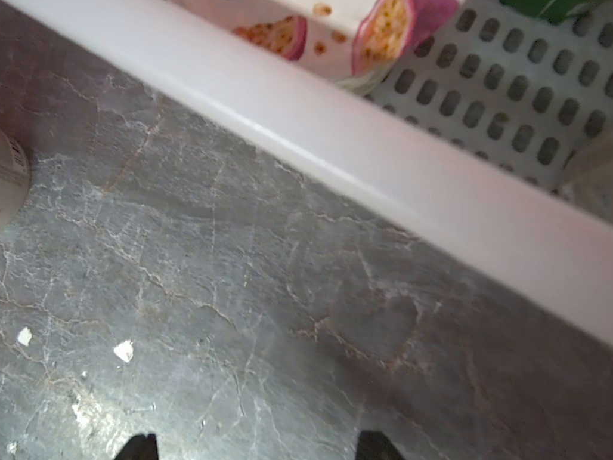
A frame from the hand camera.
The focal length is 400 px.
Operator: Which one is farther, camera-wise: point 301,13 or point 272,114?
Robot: Point 301,13 is more distant.
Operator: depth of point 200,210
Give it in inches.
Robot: Close to 6.7 inches.
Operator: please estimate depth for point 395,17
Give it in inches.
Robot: Its depth is about 4.4 inches.
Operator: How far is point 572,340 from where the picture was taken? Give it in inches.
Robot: About 6.3 inches from the camera.
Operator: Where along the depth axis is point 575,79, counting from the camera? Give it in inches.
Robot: Its depth is about 6.6 inches.
